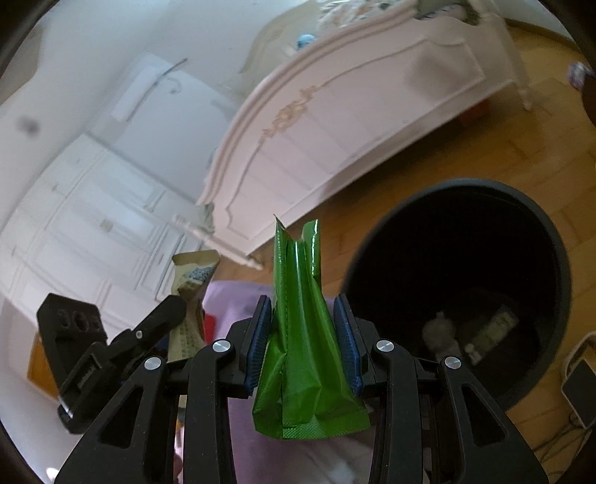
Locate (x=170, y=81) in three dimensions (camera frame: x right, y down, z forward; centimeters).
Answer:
(-171.1, -224.5, 212.8)

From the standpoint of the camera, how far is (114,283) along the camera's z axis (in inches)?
68.02

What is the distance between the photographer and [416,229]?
29.7 centimetres

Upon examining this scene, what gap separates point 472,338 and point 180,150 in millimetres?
3221

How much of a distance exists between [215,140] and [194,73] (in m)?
1.078

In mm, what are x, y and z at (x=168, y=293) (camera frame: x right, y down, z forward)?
(-1352, 464, 2096)

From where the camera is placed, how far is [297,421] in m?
0.079

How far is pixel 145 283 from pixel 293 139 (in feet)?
6.742

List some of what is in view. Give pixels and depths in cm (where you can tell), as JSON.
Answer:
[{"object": "brown pouch", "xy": [190, 283], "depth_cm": 16.1}, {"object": "black bin", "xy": [559, 298]}, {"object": "creased green wrapper", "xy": [302, 335], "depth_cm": 9.7}]

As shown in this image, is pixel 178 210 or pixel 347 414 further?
pixel 178 210

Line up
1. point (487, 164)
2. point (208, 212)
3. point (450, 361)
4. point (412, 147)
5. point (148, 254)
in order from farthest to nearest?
1. point (148, 254)
2. point (208, 212)
3. point (412, 147)
4. point (487, 164)
5. point (450, 361)

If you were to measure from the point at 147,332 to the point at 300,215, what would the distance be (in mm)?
1110

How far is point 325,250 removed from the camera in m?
1.173

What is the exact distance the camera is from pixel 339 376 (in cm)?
8.3

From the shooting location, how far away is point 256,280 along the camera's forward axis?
1.618m

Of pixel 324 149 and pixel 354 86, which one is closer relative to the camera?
pixel 354 86

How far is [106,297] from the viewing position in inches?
63.62

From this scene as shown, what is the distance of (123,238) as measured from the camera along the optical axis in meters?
1.942
